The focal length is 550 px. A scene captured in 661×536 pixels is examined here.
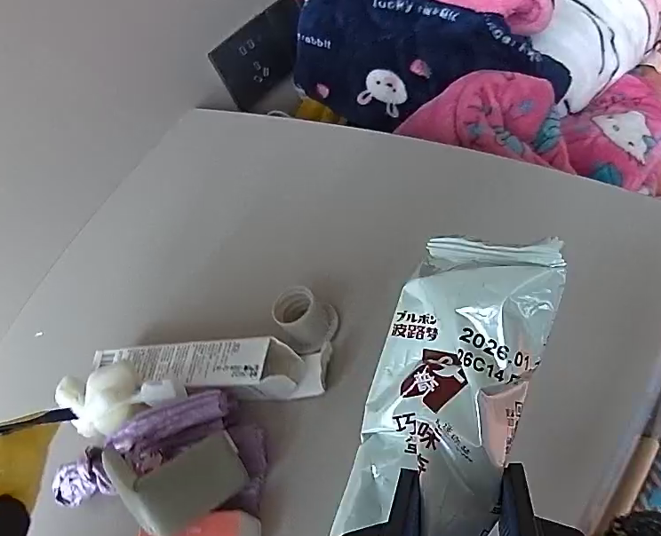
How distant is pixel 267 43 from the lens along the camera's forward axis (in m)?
0.590

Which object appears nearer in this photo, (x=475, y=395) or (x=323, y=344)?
(x=475, y=395)

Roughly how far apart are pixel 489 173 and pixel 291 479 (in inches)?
8.37

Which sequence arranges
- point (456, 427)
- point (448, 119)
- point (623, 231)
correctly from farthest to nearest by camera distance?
point (448, 119) > point (623, 231) > point (456, 427)

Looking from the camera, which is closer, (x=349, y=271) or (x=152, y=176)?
(x=349, y=271)

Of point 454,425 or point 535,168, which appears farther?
point 535,168

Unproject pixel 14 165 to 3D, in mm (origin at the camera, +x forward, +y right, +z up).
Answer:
(438, -296, 102)

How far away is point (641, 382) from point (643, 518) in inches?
3.81

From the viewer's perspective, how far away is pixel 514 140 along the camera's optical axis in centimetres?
41.2

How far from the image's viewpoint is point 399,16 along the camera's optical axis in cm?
47.6

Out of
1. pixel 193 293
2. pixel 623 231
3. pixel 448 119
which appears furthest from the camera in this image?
pixel 448 119

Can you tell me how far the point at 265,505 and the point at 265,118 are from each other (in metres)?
0.338

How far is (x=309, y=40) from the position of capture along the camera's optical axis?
1.814ft

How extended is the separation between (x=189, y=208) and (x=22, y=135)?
19.0 centimetres

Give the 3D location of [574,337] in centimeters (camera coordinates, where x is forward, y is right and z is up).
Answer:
(23.7, 11.4, -3.2)

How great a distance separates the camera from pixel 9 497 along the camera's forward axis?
0.161 metres

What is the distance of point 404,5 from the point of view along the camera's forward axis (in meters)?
0.471

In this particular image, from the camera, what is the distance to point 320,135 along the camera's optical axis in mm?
423

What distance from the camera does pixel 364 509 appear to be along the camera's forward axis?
0.378 feet

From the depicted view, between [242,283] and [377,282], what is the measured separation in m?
0.096

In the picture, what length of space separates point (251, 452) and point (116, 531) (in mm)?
109

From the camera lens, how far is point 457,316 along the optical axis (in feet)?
0.399

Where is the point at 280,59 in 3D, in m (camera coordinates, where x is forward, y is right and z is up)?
(0.609, -0.068, 0.244)
